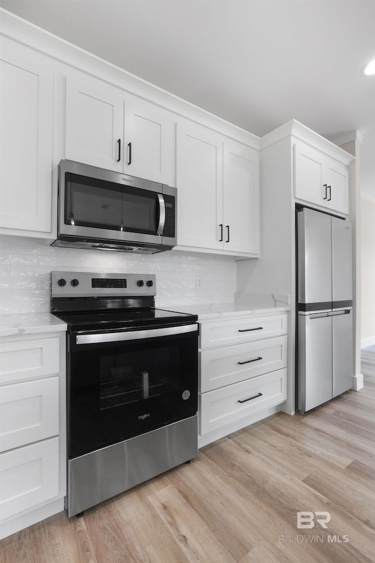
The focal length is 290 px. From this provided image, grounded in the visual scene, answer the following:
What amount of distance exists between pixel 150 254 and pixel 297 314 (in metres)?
1.36

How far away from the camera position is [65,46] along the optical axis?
5.49ft

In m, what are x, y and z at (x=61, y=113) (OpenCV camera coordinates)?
(-0.73, -0.98, 1.70)

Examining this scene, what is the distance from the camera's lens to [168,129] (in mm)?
2129

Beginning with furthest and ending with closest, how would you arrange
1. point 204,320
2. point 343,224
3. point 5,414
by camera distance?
point 343,224 → point 204,320 → point 5,414

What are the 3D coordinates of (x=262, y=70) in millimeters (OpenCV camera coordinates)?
(537, -1504, 2086)

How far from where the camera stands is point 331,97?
7.92ft

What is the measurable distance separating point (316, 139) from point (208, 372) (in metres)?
2.28

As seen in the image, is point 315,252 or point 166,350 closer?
point 166,350

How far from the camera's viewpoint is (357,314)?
10.2 feet

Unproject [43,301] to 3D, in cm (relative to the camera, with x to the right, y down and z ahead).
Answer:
(-92, 13, 187)

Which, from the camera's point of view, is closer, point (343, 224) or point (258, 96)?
point (258, 96)

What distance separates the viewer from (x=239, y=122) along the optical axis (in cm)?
275

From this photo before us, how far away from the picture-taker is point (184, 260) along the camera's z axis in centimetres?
257

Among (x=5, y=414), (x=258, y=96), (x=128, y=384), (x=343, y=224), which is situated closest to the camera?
(x=5, y=414)

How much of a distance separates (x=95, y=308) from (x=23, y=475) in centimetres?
94

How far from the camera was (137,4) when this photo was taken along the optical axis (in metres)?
1.58

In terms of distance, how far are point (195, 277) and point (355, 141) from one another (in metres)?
2.23

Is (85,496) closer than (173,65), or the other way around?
(85,496)

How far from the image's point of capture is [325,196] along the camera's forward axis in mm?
2795

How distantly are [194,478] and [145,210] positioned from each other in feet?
5.44

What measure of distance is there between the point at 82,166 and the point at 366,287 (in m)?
4.94

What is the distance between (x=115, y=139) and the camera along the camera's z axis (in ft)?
6.17
